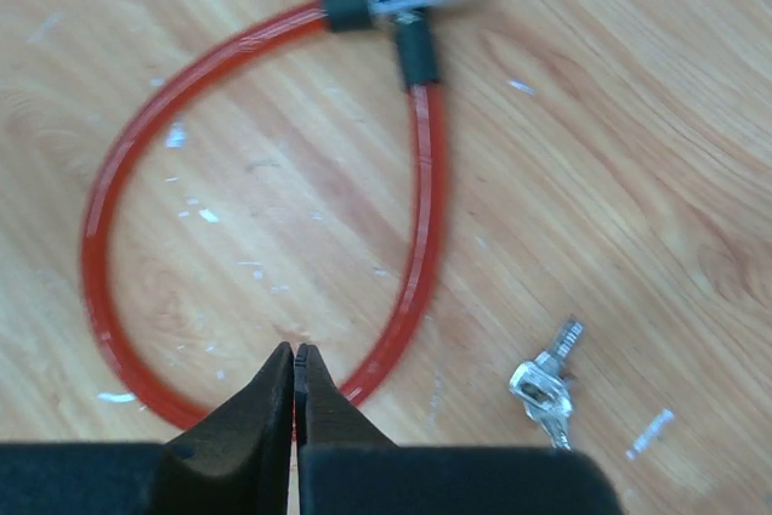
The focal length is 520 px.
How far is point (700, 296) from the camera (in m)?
0.21
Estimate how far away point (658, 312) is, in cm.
21.4
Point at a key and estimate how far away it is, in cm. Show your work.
Location: (540, 388)
Opposite edges: (512, 377), (571, 384)
Apparent span = √((571 − 512)² + (384 − 377)²) = 59 px
Real span ≈ 2.5 cm
Depth = focal length × real span ÷ apparent span = 520 × 2.5 ÷ 59 = 22.0 cm
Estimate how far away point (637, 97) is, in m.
0.21
